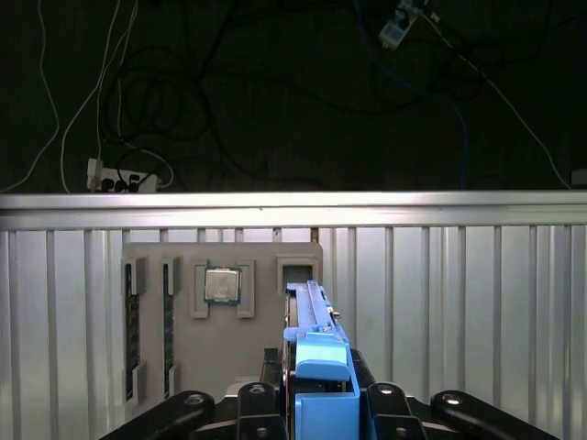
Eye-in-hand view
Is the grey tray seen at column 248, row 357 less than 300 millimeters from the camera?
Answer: No
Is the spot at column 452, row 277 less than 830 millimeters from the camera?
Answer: Yes
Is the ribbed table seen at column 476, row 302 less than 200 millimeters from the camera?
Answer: No
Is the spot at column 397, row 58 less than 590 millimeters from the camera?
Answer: No
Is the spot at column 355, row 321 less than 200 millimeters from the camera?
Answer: No
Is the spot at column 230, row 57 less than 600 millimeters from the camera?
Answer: No
